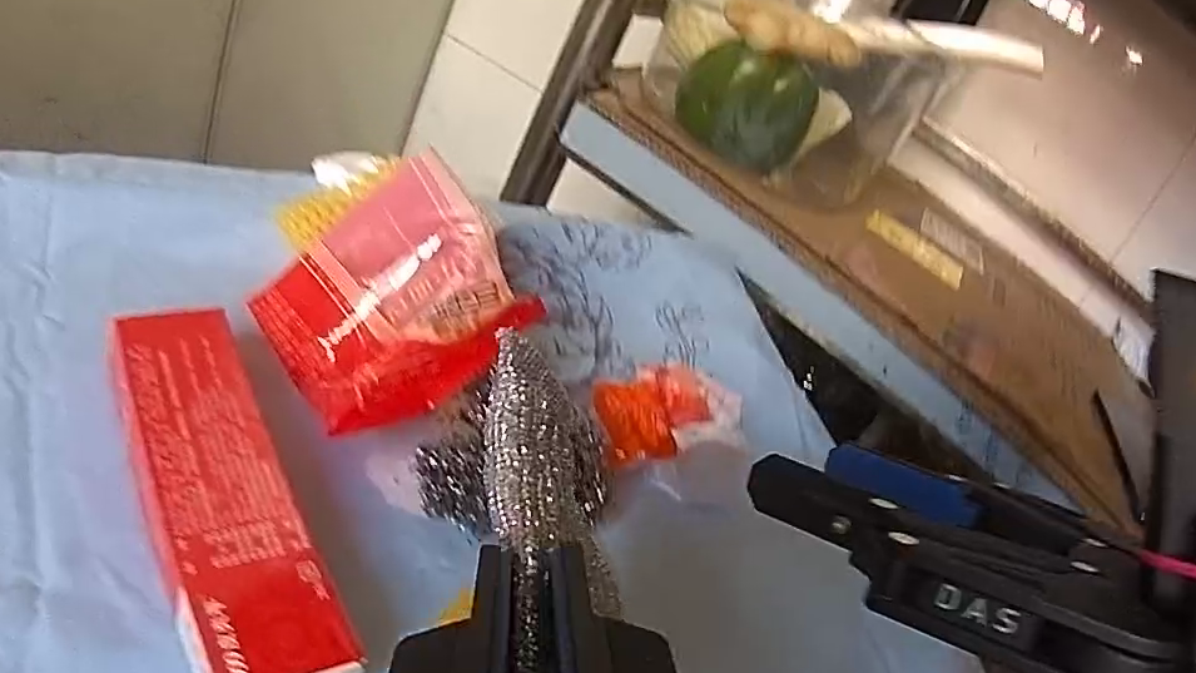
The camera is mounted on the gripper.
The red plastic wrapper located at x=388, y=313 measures 9 cm across.
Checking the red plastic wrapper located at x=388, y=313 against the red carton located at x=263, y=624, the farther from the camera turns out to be the red plastic wrapper.
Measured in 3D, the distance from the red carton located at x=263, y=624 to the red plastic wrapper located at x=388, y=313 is 11 cm.
